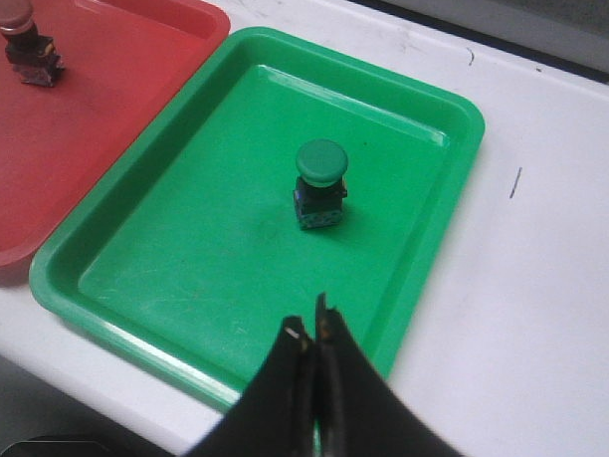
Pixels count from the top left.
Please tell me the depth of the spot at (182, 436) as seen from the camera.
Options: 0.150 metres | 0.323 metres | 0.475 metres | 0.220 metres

0.323 metres

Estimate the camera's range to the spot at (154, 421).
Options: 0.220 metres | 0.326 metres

0.326 metres

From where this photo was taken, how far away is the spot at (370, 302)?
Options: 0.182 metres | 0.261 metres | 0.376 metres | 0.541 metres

0.376 metres

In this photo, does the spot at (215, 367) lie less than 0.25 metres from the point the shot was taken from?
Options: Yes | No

No

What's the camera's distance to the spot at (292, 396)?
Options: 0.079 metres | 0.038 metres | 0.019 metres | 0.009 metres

0.079 metres

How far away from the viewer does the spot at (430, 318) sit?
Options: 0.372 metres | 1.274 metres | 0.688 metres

0.372 metres

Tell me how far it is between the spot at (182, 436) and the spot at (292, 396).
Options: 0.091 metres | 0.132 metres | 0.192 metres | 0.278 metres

0.278 metres

